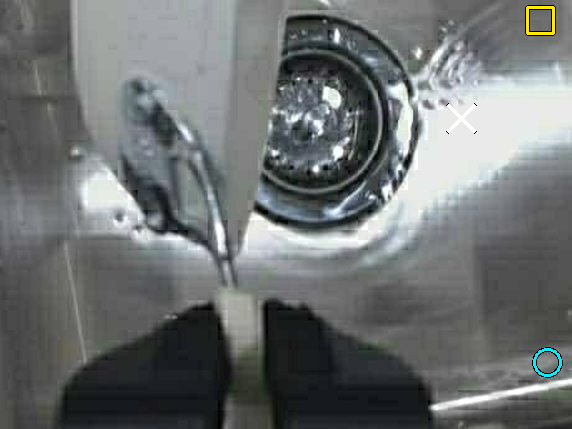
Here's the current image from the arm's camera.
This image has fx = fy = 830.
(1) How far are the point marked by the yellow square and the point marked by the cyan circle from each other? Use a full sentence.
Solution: In the real scene, the point marked by the yellow square and the point marked by the cyan circle are separated by 18.5 cm, point to point.
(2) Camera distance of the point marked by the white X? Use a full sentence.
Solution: The point marked by the white X has a depth from the camera of 45.3 cm.
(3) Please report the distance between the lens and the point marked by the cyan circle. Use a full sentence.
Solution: The range from the camera to the point marked by the cyan circle is 45.6 cm.
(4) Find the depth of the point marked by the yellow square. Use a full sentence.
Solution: The point marked by the yellow square is at a depth of 46.1 cm.
